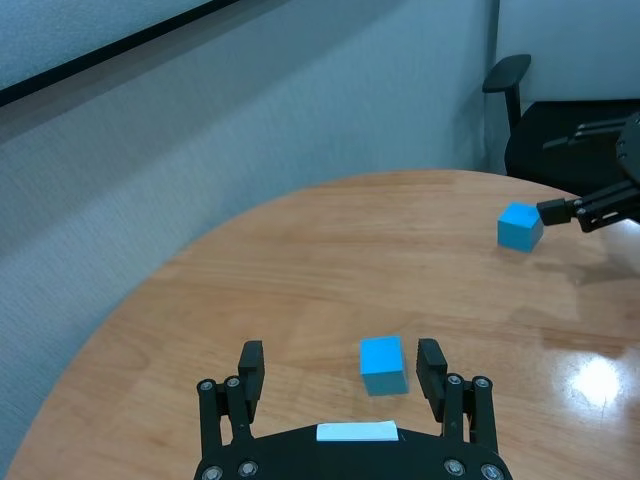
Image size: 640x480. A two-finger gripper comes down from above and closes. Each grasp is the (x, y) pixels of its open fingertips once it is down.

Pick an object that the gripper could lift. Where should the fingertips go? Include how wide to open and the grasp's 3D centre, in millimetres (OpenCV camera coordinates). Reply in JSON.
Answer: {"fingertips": [[353, 374], [421, 369]], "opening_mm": 52, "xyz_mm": [54, 98, 299]}

